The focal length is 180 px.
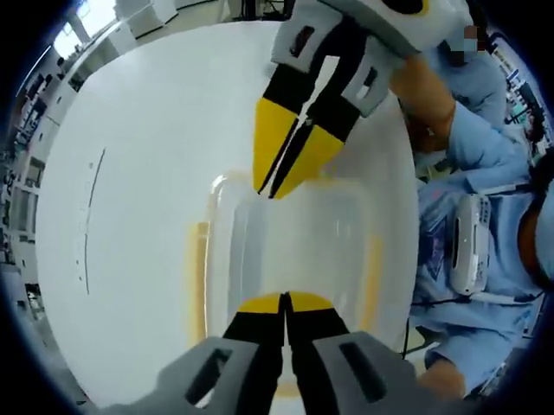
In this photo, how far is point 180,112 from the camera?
234 mm

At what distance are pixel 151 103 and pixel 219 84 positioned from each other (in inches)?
5.55

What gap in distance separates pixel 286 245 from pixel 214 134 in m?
0.175

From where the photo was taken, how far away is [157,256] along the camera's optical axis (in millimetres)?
194

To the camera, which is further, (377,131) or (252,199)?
(377,131)

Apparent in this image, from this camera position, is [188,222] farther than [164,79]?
No

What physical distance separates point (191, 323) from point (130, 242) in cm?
14.5

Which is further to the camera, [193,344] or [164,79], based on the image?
[164,79]

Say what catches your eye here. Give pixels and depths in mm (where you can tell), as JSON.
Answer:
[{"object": "clear storage box", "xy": [286, 252]}, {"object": "white table", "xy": [131, 216], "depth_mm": 202}]

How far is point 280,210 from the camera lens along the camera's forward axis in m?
0.210

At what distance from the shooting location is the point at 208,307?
18.5 cm

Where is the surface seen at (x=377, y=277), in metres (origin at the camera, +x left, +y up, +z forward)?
(-0.124, -0.091, 0.198)

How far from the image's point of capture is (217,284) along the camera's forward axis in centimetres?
19.2

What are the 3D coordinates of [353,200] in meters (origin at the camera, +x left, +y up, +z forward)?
(-0.090, 0.008, 0.216)

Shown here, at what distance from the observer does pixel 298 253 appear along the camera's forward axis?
202mm

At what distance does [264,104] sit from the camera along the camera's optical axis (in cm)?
7.7

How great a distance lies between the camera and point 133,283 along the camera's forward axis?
0.183 m

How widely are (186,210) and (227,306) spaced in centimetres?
12.8
